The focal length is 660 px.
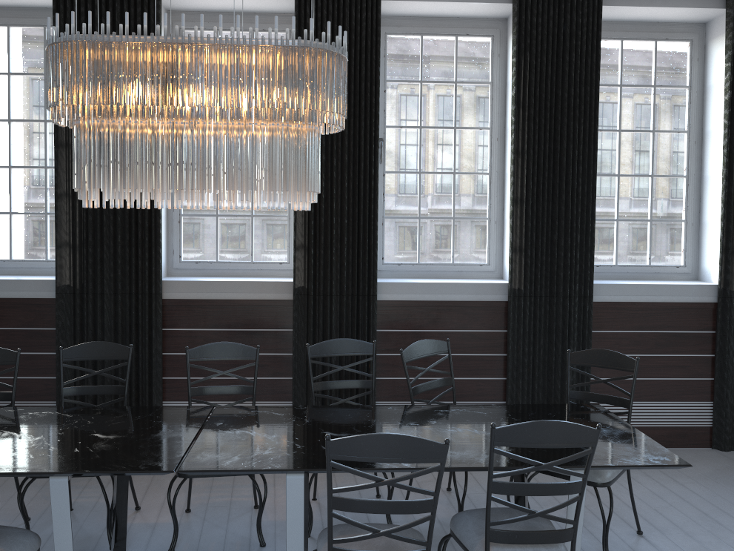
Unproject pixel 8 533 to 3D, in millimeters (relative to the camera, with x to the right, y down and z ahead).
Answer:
(-1334, 958, 2476)

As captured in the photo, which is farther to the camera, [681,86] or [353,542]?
[681,86]

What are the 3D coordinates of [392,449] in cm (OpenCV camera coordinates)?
(8, 56, 215)

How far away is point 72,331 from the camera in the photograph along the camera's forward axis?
180 inches

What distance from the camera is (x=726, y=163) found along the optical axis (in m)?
4.67

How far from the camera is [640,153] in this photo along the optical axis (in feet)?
16.6

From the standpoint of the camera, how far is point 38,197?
4910mm

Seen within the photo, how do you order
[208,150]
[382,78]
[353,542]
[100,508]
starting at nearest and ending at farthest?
1. [353,542]
2. [208,150]
3. [100,508]
4. [382,78]

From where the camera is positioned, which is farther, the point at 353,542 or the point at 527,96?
the point at 527,96

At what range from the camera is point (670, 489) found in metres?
4.15

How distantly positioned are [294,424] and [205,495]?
126 centimetres

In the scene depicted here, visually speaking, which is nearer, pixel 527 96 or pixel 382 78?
pixel 527 96

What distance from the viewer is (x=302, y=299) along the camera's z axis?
4.64m

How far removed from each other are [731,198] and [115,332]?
4.47 meters

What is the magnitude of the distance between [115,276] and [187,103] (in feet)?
7.49

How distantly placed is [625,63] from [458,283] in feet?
7.14

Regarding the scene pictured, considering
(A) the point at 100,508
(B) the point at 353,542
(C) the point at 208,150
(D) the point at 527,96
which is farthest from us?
(D) the point at 527,96

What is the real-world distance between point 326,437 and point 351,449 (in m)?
0.09

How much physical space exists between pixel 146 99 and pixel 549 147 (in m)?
3.00

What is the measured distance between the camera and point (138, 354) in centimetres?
465

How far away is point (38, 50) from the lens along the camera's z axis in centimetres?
483

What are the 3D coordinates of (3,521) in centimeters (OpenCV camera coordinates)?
(-196, 133, 359)

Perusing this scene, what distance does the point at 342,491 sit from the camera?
7.20ft
